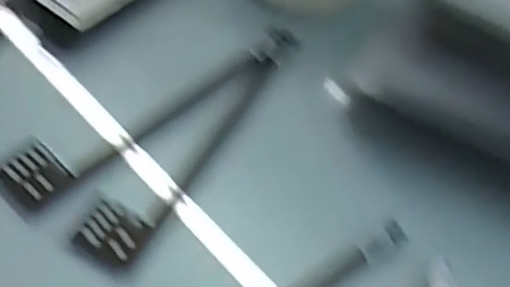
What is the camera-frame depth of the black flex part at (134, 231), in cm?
40.2
